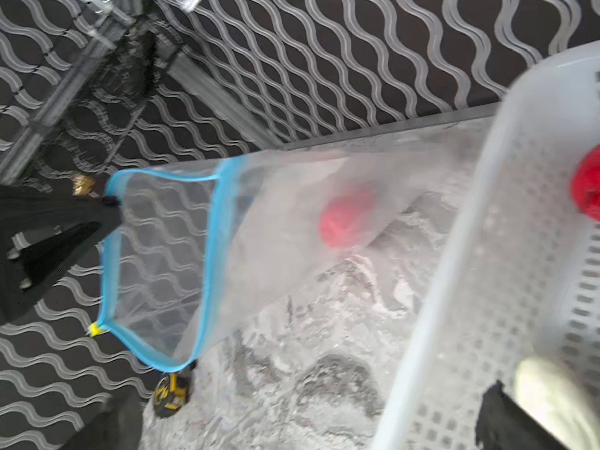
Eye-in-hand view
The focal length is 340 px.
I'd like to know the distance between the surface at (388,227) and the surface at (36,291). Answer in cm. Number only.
34.9
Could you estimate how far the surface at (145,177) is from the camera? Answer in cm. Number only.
22.9
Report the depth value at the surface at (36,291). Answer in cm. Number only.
20.8
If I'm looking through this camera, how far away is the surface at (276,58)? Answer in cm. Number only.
58.4
